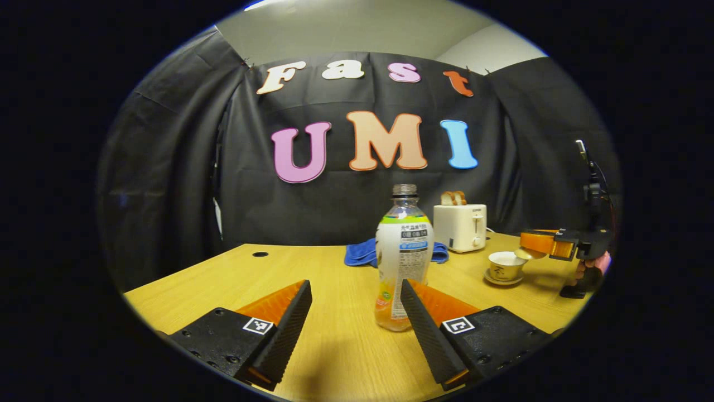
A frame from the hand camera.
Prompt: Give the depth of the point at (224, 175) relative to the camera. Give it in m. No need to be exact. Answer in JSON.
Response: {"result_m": 0.71}

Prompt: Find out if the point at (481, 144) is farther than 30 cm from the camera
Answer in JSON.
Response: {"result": true}

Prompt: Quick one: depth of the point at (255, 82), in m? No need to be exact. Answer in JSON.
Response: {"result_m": 0.77}

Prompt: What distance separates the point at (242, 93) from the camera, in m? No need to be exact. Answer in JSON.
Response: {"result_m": 0.74}

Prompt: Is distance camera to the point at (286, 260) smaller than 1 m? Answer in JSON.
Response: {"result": true}

